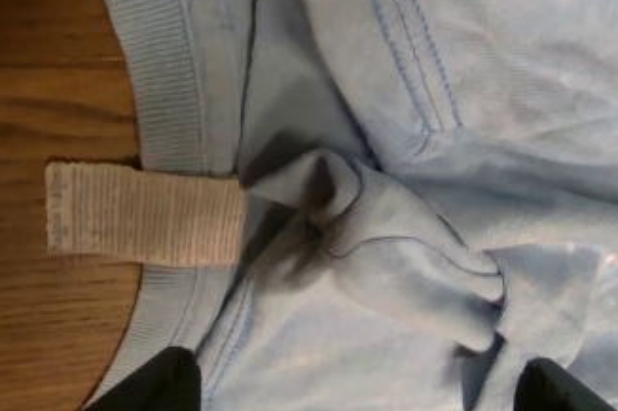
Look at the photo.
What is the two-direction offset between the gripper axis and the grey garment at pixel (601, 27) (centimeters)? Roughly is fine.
6 centimeters to the right and 3 centimeters up
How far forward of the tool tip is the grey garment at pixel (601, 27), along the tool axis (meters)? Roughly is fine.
approx. 0.09 meters
